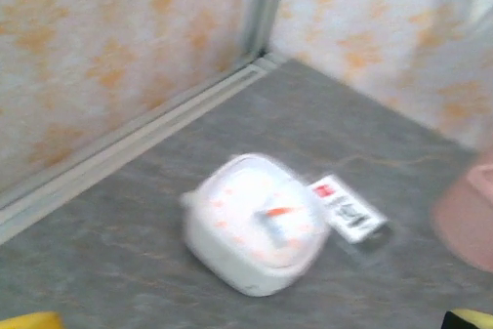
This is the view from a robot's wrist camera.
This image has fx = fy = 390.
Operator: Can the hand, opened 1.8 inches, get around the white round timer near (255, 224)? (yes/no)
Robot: No.
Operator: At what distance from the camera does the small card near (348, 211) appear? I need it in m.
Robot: 0.333 meters.
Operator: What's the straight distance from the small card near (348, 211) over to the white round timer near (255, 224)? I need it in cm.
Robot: 10.3 centimeters.
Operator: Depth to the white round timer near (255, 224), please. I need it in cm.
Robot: 27.1 centimeters.
